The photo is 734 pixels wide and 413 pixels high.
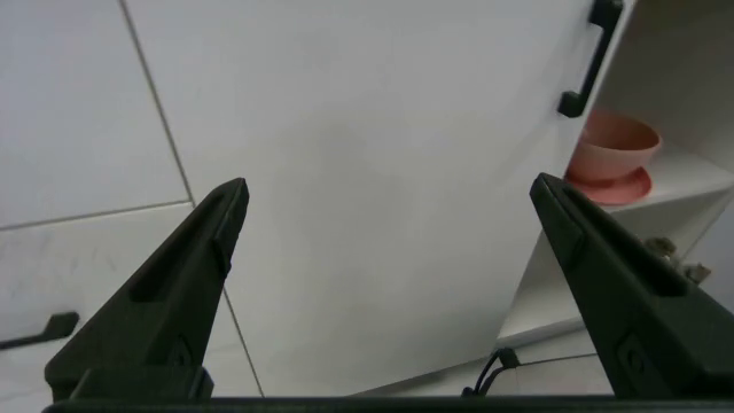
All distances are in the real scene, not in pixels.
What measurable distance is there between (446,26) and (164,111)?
0.715 ft

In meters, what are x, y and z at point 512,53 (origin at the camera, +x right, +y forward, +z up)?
(0.124, 0.316, 0.136)

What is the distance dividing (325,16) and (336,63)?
0.109ft

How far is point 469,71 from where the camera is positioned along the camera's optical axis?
315 millimetres

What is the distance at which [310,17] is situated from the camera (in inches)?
10.02

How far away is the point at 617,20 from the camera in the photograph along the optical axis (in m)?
0.306

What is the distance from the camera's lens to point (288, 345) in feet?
1.587

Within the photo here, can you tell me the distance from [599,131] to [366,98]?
0.474 m

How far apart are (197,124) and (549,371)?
1.766 ft

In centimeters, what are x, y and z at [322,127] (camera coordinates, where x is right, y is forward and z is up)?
(-3.5, 30.8, 7.0)

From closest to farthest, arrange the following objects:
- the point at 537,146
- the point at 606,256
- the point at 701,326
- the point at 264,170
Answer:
the point at 701,326
the point at 606,256
the point at 264,170
the point at 537,146

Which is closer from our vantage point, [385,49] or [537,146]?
[385,49]

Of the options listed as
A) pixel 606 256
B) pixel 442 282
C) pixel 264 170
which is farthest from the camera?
pixel 442 282

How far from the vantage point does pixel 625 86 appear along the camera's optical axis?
29.01 inches

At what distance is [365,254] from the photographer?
417 millimetres

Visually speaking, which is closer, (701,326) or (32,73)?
(701,326)

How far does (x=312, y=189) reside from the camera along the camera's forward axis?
0.344m

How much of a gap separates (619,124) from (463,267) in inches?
13.98

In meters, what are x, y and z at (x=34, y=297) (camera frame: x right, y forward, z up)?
(-0.302, 0.340, -0.077)

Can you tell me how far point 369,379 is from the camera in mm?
608

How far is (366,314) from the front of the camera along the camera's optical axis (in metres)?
0.490

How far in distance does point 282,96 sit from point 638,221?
78.5 cm

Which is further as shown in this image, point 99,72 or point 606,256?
point 99,72
